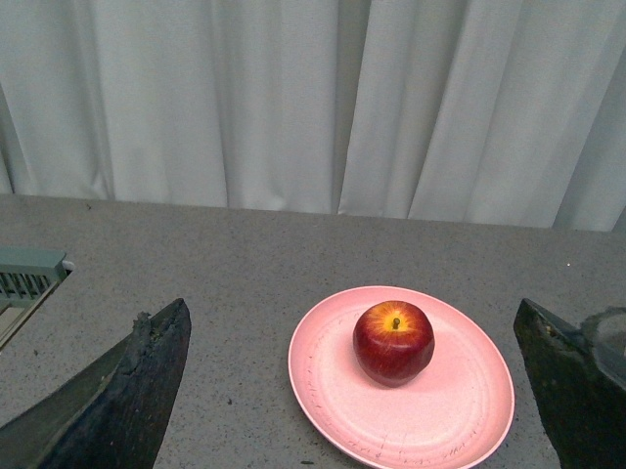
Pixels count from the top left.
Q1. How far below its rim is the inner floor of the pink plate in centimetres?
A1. 2.3

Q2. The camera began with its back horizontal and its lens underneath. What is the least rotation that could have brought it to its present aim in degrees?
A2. 58

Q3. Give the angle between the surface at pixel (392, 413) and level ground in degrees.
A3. 1

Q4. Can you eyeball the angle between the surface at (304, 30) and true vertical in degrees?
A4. 0

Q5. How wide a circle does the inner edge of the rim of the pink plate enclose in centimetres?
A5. 20.3

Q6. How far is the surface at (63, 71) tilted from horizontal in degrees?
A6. 89

